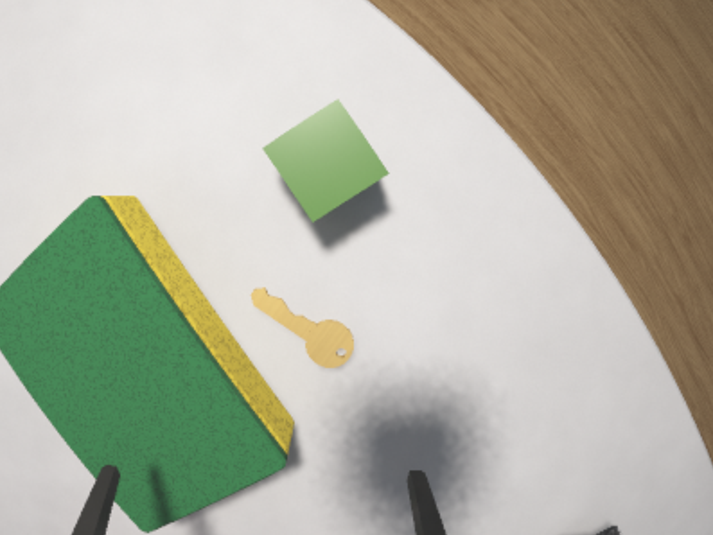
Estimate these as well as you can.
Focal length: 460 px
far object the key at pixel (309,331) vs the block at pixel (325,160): The key.
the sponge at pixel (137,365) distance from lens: 13.8 cm.
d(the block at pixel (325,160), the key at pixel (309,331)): 6.6 cm.
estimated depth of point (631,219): 87.2 cm.
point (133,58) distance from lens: 15.6 cm.
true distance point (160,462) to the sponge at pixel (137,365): 3.8 cm.
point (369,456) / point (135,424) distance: 9.7 cm.
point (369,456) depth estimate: 18.3 cm.
